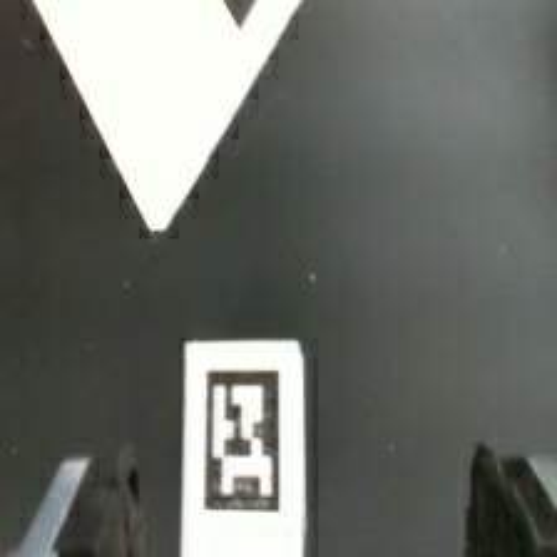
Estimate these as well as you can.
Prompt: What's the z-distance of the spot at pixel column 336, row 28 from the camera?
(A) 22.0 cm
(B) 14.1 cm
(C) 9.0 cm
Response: B

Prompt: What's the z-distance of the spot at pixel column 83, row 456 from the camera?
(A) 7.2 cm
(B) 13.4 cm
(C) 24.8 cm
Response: B

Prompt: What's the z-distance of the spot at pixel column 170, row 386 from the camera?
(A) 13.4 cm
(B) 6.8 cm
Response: A

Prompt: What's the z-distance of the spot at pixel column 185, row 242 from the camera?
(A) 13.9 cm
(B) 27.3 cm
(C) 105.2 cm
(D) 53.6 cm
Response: A

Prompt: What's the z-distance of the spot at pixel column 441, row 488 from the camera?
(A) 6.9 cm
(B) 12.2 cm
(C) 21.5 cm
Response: B

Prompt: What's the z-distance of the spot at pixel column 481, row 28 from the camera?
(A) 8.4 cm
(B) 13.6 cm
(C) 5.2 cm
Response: B

